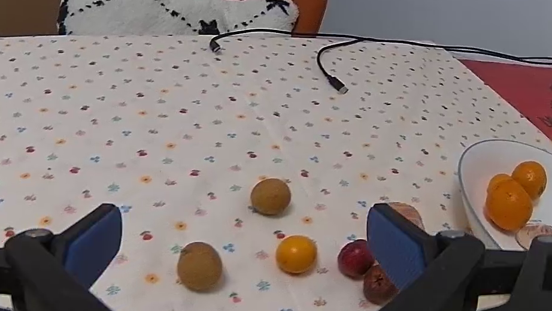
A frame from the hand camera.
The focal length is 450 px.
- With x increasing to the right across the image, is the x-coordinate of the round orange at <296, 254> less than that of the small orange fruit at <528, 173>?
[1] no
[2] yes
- 2
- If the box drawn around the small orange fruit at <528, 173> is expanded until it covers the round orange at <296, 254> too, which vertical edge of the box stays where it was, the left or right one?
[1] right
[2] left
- 1
